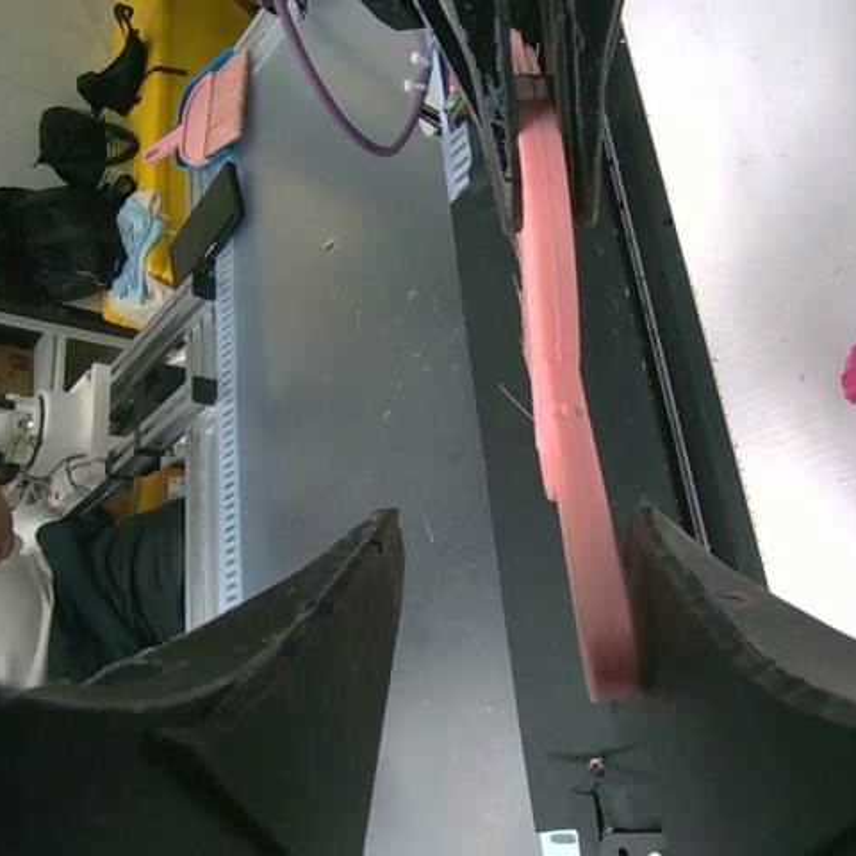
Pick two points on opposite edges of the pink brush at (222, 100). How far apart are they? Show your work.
Real span ≈ 13.6 cm
Opposite edges: (181, 161), (247, 64)
Apparent span = sqrt((247 - 181)^2 + (161 - 64)^2) = 117 px
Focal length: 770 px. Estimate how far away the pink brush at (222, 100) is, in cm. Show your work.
Distance = focal length * real span / apparent span = 770 * 13.6 / 117 = 89.5 cm
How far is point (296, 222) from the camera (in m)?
0.72
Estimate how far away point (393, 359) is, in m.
0.57
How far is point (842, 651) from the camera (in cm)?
8.2
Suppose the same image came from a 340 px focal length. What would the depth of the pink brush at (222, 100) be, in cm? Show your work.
Distance = focal length * real span / apparent span = 340 * 13.6 / 117 = 39.5 cm
